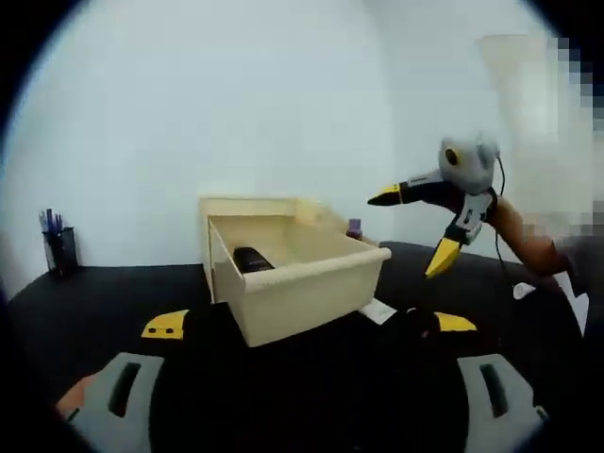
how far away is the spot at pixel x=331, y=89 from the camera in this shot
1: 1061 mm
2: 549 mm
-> 2
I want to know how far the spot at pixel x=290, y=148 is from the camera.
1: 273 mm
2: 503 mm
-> 2
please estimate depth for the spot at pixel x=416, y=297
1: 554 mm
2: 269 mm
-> 2
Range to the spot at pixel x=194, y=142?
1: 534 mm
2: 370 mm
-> 2
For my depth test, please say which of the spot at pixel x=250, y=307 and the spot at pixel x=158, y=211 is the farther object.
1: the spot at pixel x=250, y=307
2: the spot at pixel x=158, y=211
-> 2
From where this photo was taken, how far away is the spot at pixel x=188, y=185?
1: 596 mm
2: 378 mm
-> 2
